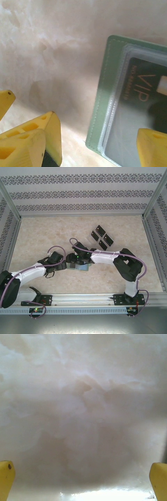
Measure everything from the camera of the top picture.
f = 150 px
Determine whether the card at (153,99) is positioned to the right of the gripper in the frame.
yes
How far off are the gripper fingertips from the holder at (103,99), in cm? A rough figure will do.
4
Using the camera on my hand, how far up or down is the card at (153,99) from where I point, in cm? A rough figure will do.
up: 2
